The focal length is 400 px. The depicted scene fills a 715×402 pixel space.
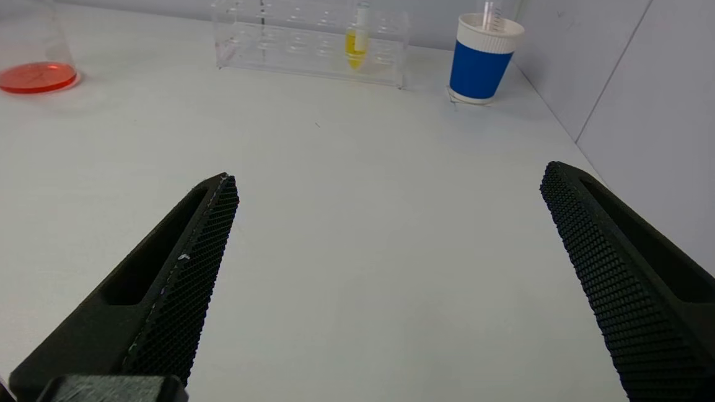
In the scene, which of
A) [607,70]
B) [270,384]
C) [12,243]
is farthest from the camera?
[607,70]

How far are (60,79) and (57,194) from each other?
0.19 metres

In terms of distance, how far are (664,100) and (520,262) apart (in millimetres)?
192

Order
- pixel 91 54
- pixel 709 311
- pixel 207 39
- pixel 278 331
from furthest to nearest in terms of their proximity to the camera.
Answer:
pixel 207 39 > pixel 91 54 > pixel 278 331 > pixel 709 311

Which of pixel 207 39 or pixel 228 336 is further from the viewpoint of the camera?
pixel 207 39

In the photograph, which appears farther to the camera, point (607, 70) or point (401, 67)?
point (401, 67)

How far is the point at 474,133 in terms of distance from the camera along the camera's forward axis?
449 mm

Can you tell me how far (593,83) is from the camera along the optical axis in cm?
43.8

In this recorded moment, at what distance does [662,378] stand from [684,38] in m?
0.36

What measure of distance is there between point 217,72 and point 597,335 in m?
0.47

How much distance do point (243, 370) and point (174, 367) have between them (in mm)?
147

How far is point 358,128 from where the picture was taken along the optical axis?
42.6 cm

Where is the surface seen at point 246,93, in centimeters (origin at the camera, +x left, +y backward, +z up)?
(12.6, -45.9, 12.2)

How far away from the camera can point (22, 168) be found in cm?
31.8

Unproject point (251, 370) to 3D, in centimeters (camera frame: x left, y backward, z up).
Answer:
(5.7, -21.6, -9.1)

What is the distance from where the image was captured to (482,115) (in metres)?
0.49

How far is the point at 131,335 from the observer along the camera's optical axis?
7.0 centimetres

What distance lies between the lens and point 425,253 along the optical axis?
297mm

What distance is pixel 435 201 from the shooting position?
34.7 cm

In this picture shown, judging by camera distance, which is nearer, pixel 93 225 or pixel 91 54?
pixel 93 225

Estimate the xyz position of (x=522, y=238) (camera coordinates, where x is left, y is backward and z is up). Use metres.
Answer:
(-0.132, -0.323, -0.030)

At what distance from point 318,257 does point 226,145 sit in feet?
0.52

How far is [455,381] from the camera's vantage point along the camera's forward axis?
0.22 meters
